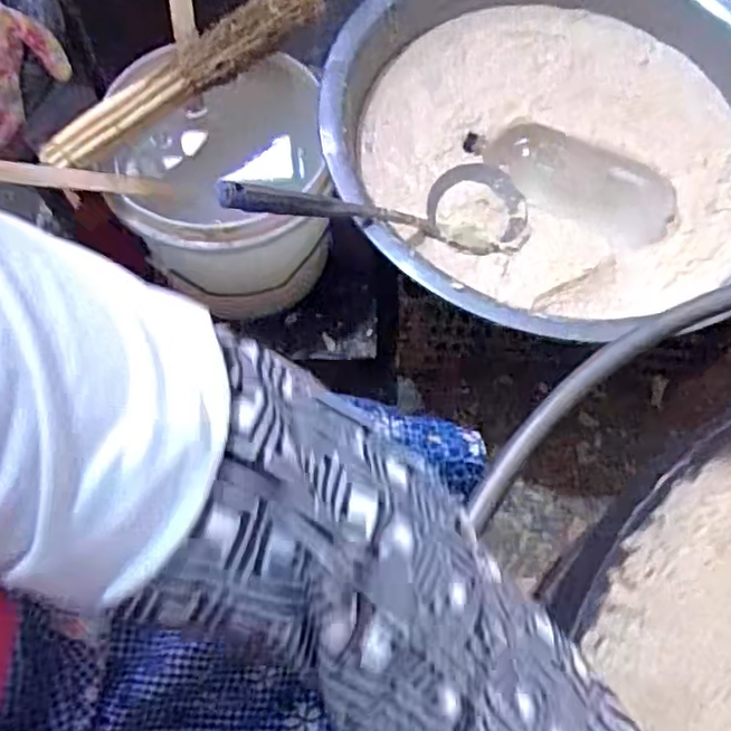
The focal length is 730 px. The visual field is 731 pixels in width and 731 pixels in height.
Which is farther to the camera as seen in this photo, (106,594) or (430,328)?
(430,328)

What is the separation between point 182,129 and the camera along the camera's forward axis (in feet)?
2.764

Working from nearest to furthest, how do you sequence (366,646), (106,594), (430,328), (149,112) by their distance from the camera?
(106,594)
(366,646)
(149,112)
(430,328)

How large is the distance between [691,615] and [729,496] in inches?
3.11

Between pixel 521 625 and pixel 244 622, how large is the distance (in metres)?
0.110

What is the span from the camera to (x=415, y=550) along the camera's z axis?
263 millimetres

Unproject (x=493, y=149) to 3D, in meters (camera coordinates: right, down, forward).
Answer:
(0.148, -0.250, 0.824)

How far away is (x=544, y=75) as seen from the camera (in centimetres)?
85.3

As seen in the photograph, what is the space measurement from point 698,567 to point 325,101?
0.601 m

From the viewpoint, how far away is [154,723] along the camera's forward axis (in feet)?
1.661

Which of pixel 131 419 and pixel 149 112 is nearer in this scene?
pixel 131 419

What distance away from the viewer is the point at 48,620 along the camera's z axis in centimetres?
46.0

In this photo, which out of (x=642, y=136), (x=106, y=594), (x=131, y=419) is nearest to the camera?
(x=131, y=419)

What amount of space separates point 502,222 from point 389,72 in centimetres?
25.4

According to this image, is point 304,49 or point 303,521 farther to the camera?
point 304,49

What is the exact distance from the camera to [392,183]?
816mm

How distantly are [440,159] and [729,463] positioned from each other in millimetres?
493

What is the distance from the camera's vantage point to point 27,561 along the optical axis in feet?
0.696

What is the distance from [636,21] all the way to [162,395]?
0.900 m

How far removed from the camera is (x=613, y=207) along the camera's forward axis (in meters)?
0.807

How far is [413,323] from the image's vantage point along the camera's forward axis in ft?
3.071

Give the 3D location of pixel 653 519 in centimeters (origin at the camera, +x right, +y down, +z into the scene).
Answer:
(18.2, 9.7, 45.6)

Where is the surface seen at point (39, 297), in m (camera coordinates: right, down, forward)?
(-0.086, -0.018, 0.197)
